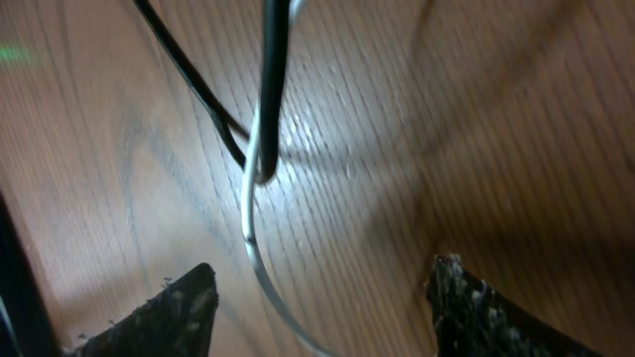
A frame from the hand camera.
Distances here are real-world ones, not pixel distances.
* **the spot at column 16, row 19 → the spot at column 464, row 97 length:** 28.2 cm.
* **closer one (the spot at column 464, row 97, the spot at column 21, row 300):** The spot at column 464, row 97.
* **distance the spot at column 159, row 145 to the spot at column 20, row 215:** 16.4 cm.
